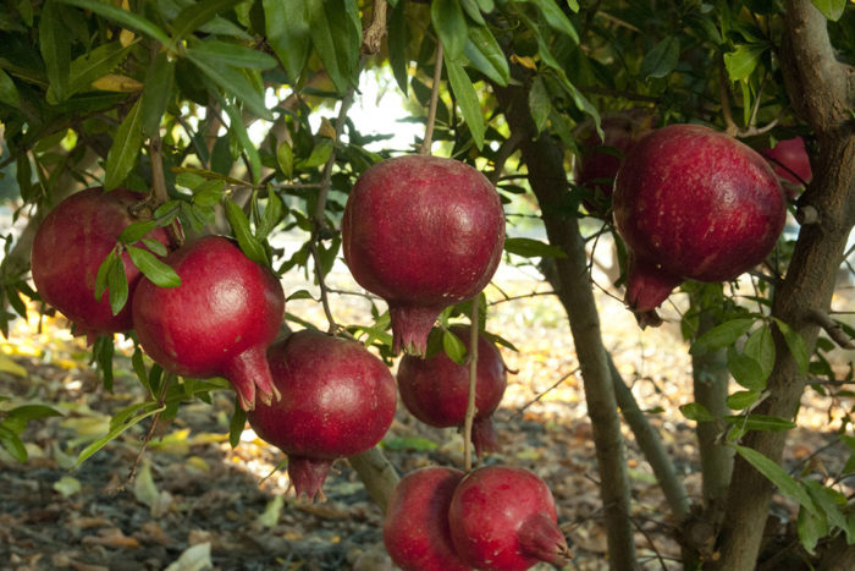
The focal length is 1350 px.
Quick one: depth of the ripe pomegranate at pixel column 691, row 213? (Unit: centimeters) 77.9
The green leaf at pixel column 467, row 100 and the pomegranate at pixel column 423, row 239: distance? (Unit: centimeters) 8.3
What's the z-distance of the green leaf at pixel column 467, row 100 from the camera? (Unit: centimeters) 73.3
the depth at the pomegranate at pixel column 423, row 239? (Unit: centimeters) 70.8
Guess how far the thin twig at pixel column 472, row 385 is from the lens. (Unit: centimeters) 88.0
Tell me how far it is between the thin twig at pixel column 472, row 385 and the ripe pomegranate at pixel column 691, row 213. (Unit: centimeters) 19.2
